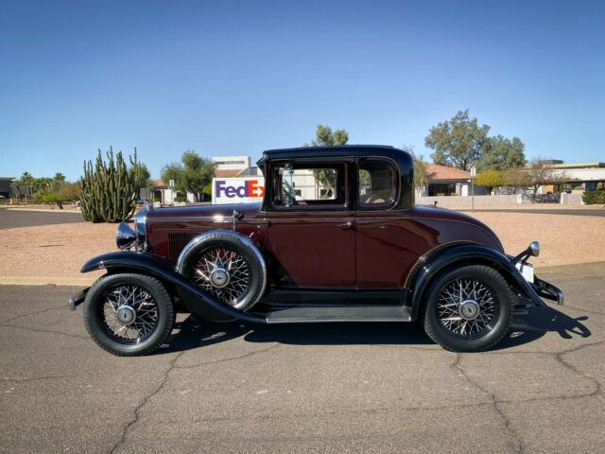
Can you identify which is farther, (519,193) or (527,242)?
(519,193)

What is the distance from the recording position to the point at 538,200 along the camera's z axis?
42.3 m

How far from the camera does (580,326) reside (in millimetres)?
4613

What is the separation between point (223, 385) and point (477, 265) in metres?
2.43

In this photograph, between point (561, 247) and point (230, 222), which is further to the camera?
point (561, 247)

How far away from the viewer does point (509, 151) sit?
63.9 metres

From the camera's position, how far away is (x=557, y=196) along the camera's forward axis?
4119 centimetres

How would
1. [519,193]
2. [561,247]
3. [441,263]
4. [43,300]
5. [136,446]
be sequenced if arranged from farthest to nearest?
[519,193], [561,247], [43,300], [441,263], [136,446]

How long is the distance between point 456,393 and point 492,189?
169 ft

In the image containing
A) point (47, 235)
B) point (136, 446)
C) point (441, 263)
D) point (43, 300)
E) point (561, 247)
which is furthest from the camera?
point (47, 235)

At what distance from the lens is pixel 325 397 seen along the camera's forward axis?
10.0ft

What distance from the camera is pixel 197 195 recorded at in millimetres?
57688

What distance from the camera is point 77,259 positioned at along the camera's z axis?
8914 mm

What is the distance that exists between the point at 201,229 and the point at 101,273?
4.29 metres

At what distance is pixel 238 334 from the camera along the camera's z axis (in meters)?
4.47

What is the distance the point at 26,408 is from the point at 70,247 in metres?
9.01

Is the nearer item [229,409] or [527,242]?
[229,409]

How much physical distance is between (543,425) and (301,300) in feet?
7.19

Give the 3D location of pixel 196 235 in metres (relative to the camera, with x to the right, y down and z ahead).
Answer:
(-1.07, 0.08, 4.33)

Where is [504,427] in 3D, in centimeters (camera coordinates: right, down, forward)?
(124, 123, 265)

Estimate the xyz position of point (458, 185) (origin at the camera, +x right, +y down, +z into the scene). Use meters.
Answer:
(17.53, -4.61, 48.31)

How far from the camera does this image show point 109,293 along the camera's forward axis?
391cm

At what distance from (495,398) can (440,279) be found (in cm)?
112
